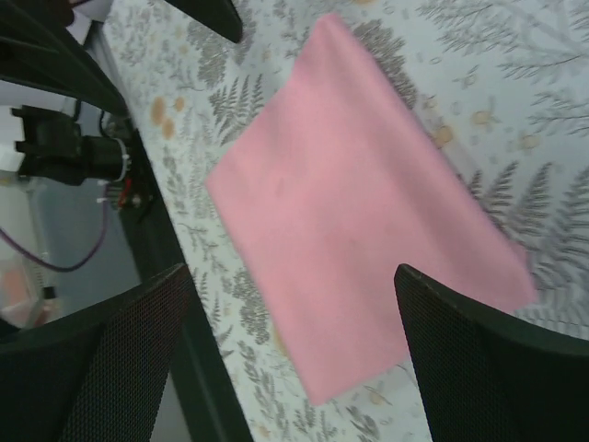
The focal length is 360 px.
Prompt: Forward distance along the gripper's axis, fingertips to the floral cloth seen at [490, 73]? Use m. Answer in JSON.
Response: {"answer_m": 0.14}

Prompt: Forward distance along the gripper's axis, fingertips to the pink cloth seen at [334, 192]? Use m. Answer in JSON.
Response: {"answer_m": 0.12}

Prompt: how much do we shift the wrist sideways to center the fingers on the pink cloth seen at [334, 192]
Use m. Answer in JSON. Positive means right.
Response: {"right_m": 0.03}

